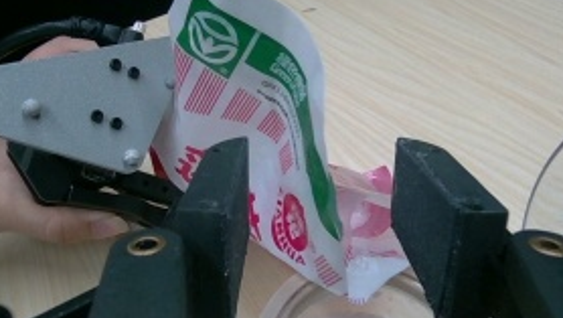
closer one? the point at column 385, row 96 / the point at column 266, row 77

It looks like the point at column 266, row 77 is nearer.

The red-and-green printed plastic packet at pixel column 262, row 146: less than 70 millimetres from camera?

no

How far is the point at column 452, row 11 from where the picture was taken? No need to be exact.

The point at column 452, row 11 sits about 465 millimetres away.

